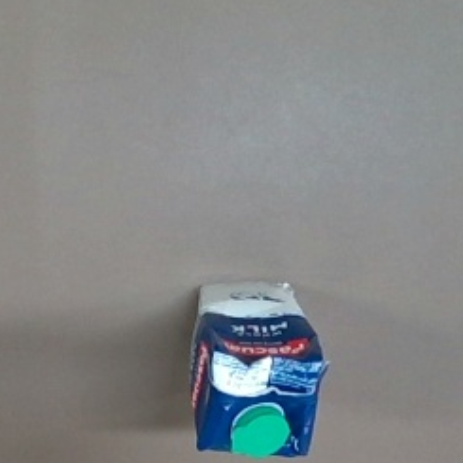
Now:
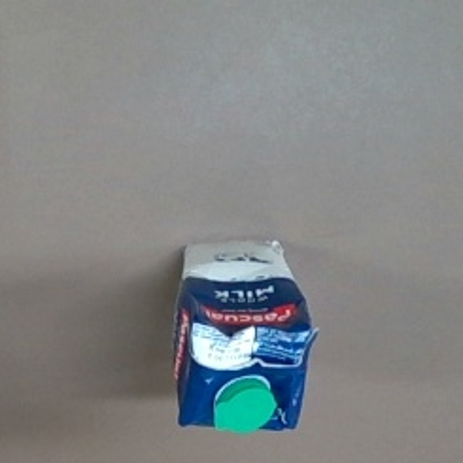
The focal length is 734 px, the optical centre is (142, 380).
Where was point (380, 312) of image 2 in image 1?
[385, 353]
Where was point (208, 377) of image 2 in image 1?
[227, 403]
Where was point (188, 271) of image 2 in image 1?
[204, 308]
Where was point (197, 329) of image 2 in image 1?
[218, 358]
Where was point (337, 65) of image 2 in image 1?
[346, 122]
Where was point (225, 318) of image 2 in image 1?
[242, 350]
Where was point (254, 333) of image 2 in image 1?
[270, 363]
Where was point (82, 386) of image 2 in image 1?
[98, 417]
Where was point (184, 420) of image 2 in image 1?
[202, 444]
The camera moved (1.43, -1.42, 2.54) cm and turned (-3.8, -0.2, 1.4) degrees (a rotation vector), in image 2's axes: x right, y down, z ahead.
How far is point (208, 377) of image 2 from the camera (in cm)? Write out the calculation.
Match in image 1: (227, 403)
Lens distortion: small
Corrected for the turn = (227, 403) rotated by (3.8, 0.2, -1.4) degrees = (230, 352)
Disparity in y = 352 - 377 = -25 px
Pixels from centre = 352 - 380 = -28 px
Depth = (focal length * move down - pixels from centre * move ahead) / disparity = (734 * (-1.42) - (-28) * 2.54) / (-25) = (-1042.28 - (-71.12)) / (-25) = -971.16 / (-25) = 38.8 cm
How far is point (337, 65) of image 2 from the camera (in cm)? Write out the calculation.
Match in image 1: (346, 122)
Lens distortion: small
Corrected for the turn = (346, 122) rotated by (3.8, 0.2, -1.4) degrees = (347, 60)
Disparity in x = 347 - 337 = 10 px
Pixels from centre = 347 - 142 = 205 px
Depth = (focal length * move right - pixels from centre * move ahead) / disparity = (734 * 1.43 - 205 * 2.54) / 10 = (1049.62 - 520.7) / 10 = 528.92 / 10 = 52.9 cm
